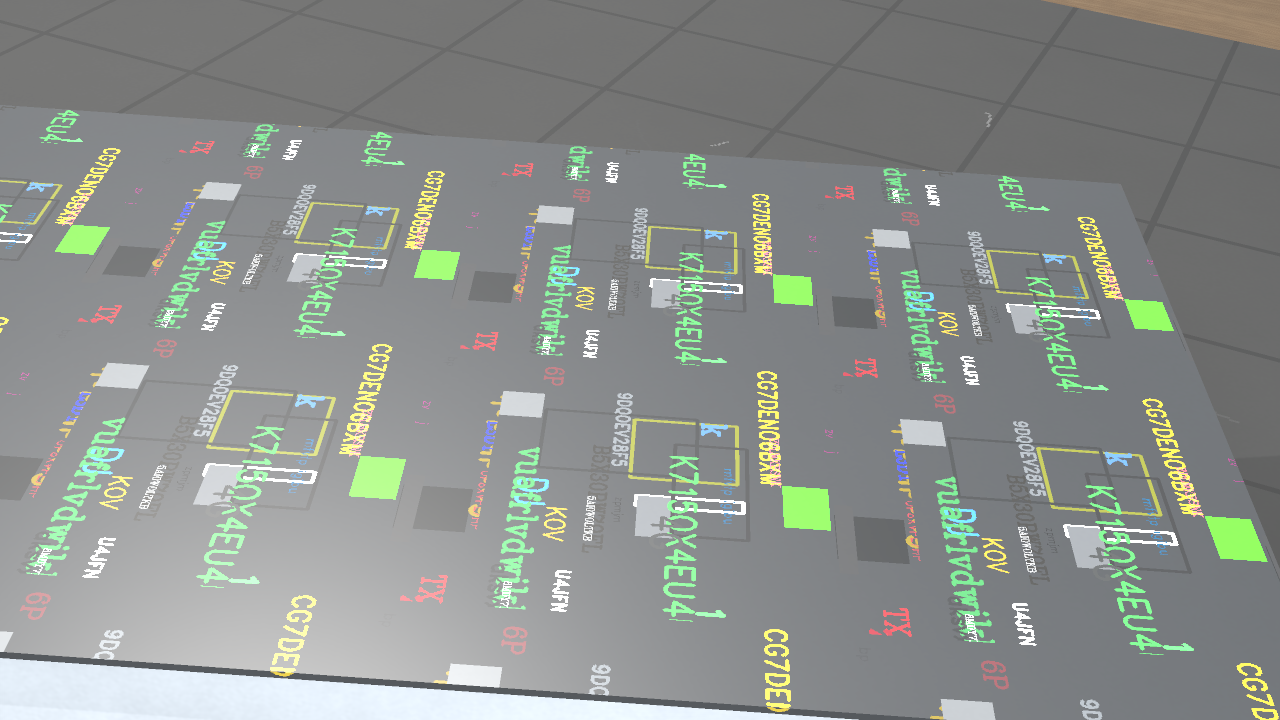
Range to the surface at column 942, row 469? Answer in a sentence.
In this image, the depth of the surface at column 942, row 469 is roughly 24.5 cm.

which of the surface at column 617, row 131 and the surface at column 892, row 601 does the camera see from farther away
Answer in a sentence.
In terms of distance to the camera, between the surface at column 617, row 131 and the surface at column 892, row 601 the larger belongs to the surface at column 617, row 131.

Depth reading at the surface at column 573, row 649? Answer in a sentence.
From where the picture was taken, the surface at column 573, row 649 is about 21.0 cm away.

What's the depth to the surface at column 233, row 688? Answer in a sentence.
Looking through the camera, the surface at column 233, row 688 is about 20.7 cm away.

